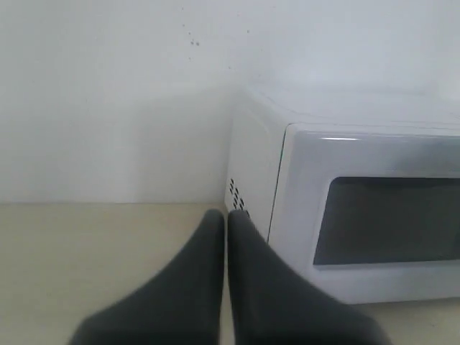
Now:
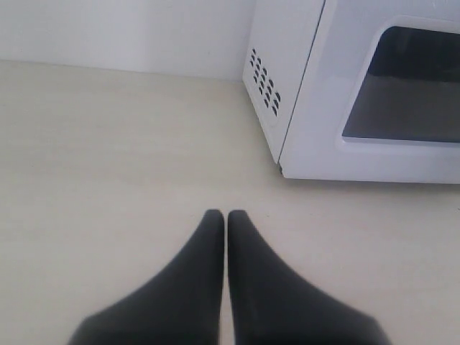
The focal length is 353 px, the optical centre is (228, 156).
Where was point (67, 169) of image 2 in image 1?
[61, 313]
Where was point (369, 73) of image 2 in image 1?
[327, 210]
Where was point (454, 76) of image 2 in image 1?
[399, 207]
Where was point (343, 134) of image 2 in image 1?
[315, 263]
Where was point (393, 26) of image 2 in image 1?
[339, 177]
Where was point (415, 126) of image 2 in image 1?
[375, 251]
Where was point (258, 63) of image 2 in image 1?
[236, 193]
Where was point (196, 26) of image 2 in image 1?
[181, 161]
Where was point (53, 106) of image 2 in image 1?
[49, 244]
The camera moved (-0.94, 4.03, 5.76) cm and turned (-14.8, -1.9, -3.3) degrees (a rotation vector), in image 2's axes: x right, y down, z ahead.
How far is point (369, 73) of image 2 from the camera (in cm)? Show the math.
In image 1: (327, 210)
Lens distortion: small
With the camera's turn undone = (327, 210) rotated by (14.8, 1.9, 3.3) degrees = (338, 124)
Parallax in y = 124 − 73 = 51 px
Pixels from centre = 124 − 156 = -32 px
Depth = (focal length × move down − pixels from centre × move ahead) ÷ parallax = (353 × 4.03 − (-32) × 5.76) ÷ 51 = (1422.59 − (-184.32)) ÷ 51 = 1606.91 ÷ 51 = 31.5 cm
